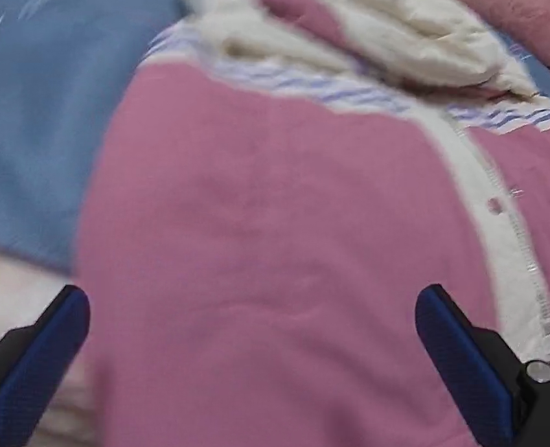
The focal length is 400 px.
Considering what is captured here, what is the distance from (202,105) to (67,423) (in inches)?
7.83

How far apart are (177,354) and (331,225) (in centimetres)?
10.8

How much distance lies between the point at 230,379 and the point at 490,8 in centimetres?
125.4

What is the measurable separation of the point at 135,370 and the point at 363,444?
0.385 feet

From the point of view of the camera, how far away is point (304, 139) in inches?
10.06

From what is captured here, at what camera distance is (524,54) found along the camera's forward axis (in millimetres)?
805

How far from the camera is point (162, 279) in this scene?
174 millimetres

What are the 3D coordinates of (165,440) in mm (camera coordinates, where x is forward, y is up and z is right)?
(144, -92, -43)

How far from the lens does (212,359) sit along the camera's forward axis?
0.545 feet

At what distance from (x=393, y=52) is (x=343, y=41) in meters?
0.050

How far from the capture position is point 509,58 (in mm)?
425

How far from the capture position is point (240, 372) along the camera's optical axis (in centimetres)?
16.8

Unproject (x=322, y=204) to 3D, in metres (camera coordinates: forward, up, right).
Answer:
(0.226, 0.011, 0.027)

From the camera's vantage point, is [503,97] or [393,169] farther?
[503,97]

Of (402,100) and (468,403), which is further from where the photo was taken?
(402,100)

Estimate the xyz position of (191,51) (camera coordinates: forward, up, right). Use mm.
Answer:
(287, 134, -65)

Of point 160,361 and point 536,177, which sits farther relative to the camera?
point 536,177

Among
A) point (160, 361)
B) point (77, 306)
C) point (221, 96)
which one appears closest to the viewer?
point (77, 306)

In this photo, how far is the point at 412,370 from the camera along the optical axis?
201 millimetres

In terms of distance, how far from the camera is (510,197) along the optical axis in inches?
12.11

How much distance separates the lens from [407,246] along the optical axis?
23.2 cm

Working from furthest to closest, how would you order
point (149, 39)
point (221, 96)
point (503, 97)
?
point (503, 97)
point (149, 39)
point (221, 96)

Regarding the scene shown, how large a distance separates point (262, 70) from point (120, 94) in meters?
0.124
